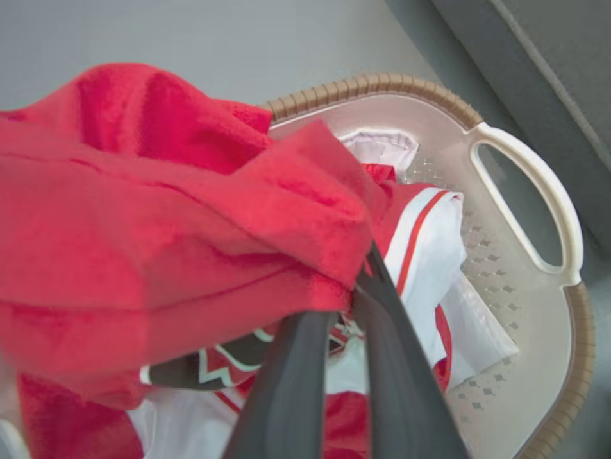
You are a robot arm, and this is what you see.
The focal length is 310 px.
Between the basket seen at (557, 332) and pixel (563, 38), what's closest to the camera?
The basket seen at (557, 332)

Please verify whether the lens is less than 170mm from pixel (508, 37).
No

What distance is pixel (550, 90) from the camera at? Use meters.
Around 0.267m

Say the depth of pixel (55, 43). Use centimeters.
Around 34.3cm

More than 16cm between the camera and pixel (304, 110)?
Yes

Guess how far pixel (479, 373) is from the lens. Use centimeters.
Around 20.6cm

